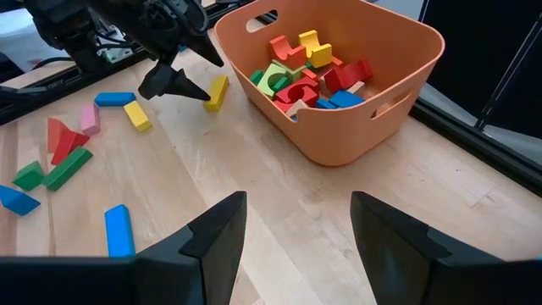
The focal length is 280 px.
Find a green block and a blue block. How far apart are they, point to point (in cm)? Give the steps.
Green block: at (66, 169), depth ≈ 41.0 cm
Blue block: at (121, 248), depth ≈ 31.4 cm
Gap across the image ≈ 16.2 cm
Depth gap = 41.0 − 31.4 = 9.6 cm
Distance = √(gap across the image² + depth gap²) = √(16.2² + 9.6²) = 18.8 cm
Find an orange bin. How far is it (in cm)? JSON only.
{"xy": [369, 34], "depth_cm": 37.9}
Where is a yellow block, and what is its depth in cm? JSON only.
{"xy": [132, 108], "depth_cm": 47.6}
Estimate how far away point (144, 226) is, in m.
0.344
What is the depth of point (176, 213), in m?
0.349
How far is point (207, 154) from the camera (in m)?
0.402
